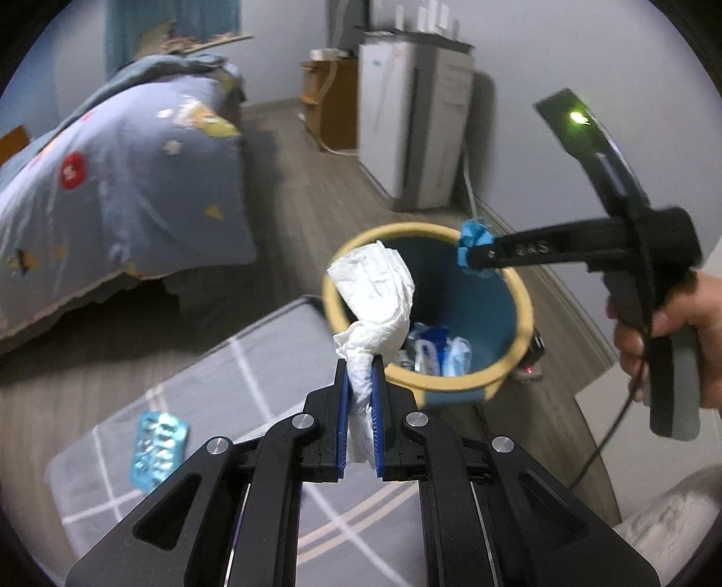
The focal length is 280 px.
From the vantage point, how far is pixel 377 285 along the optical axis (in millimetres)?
141

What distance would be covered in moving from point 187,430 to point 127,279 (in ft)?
1.399

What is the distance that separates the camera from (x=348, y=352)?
0.408 ft

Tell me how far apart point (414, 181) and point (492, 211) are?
273 millimetres

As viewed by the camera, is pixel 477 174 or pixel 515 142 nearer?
pixel 515 142

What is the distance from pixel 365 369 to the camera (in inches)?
4.59

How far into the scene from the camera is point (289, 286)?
670 mm

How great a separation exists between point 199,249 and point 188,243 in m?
0.026

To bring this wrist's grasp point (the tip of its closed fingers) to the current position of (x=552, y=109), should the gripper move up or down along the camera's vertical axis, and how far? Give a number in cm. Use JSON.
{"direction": "up", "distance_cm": 13.8}

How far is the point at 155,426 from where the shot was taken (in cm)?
21.7

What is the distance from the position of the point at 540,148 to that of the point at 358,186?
0.682 m

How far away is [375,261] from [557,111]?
5.42 inches

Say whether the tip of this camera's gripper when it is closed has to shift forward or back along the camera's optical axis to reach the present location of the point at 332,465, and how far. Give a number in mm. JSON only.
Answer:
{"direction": "back", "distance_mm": 66}

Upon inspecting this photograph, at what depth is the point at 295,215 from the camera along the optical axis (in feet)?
2.872

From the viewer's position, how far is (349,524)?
7.29 inches

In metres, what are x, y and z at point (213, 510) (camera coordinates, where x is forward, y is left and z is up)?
(0.043, 0.034, -0.049)

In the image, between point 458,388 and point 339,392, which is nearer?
point 339,392

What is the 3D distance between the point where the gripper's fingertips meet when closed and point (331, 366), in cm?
16.2

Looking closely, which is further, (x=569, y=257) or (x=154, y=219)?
(x=154, y=219)

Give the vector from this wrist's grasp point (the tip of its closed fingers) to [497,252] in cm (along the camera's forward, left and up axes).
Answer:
(1.7, -8.1, 6.1)

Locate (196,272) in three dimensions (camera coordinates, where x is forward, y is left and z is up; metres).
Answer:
(0.504, 0.343, 0.054)

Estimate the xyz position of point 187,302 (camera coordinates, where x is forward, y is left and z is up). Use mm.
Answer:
(543, 394, -9)

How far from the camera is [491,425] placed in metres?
0.450

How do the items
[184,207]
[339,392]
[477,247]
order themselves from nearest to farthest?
[339,392] < [477,247] < [184,207]

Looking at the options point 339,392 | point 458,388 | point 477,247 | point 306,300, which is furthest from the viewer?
point 306,300

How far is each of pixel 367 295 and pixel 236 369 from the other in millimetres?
216

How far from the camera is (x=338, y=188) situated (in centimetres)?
100.4
